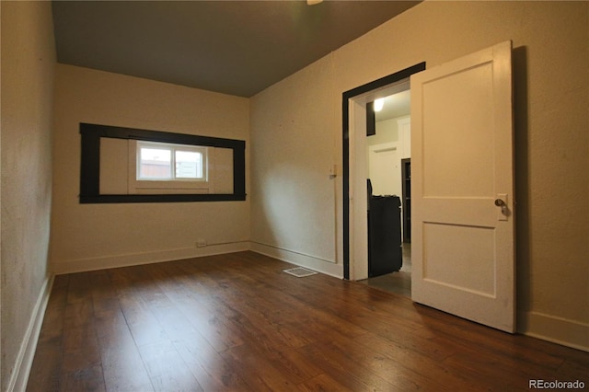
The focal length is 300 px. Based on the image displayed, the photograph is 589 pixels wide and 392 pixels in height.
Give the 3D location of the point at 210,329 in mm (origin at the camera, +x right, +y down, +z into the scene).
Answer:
(-587, 934, 2068)

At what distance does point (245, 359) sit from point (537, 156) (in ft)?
7.31

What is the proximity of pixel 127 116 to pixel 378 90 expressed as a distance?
3309mm

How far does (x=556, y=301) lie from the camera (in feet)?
6.11

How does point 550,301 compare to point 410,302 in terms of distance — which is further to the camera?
point 410,302

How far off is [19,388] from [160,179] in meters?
3.27

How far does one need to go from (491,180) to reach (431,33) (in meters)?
1.35

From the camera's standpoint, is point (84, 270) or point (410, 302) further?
point (84, 270)

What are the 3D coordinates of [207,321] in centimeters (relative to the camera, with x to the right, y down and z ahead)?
(-65, 93, 221)

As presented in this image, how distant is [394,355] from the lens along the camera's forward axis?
1709mm

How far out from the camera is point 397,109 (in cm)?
561

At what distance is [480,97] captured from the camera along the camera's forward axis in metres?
2.10

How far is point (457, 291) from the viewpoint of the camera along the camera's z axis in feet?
7.30

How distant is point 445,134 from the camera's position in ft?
7.59

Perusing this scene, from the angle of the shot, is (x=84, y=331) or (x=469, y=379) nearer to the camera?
(x=469, y=379)

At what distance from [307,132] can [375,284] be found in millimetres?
1997

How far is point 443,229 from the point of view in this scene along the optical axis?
7.68 ft

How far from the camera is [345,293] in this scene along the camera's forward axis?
112 inches

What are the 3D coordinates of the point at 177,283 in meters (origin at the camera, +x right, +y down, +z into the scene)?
(-1.25, 0.94, 3.16)

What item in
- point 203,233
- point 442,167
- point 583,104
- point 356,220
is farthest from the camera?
point 203,233

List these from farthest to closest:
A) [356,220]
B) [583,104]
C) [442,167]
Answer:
[356,220], [442,167], [583,104]

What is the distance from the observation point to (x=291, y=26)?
2.92 m

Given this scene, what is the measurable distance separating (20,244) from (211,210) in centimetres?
318
